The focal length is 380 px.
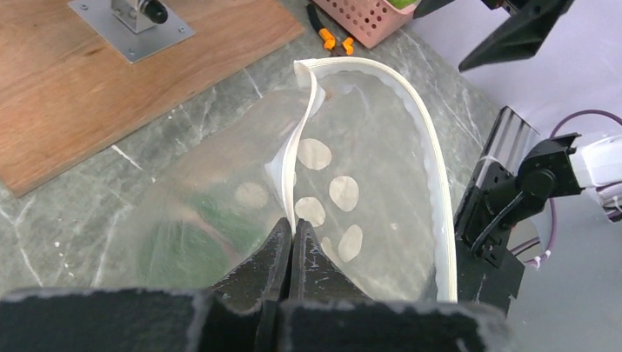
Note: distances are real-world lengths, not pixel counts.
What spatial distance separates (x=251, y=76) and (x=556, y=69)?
0.569 meters

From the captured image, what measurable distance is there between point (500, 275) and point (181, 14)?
1.844ft

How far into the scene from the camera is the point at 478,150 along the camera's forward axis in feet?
2.162

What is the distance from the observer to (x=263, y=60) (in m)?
0.531

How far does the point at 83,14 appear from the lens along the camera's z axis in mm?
422

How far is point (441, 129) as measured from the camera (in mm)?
640

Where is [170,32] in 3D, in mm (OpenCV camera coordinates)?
(-172, -176, 463)

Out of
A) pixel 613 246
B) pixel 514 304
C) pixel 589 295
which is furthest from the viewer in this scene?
pixel 613 246

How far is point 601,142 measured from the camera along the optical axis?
0.445 m

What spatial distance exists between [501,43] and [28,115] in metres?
0.454

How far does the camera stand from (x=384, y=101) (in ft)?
0.770

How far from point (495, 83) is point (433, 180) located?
0.640m

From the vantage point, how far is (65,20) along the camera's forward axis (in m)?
0.411

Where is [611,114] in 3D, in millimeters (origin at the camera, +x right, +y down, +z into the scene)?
(558, -114, 688)

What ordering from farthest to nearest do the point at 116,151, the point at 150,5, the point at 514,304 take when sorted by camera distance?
the point at 514,304, the point at 150,5, the point at 116,151

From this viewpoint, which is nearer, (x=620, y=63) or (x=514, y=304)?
(x=514, y=304)

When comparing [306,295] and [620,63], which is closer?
[306,295]

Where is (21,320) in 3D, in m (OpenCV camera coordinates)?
(-0.025, 0.013, 0.032)

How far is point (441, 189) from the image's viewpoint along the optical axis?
0.733ft

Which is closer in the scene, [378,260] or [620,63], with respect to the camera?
[378,260]

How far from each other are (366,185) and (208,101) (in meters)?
0.280

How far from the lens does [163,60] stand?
0.443 meters

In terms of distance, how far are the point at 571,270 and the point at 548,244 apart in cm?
5.7
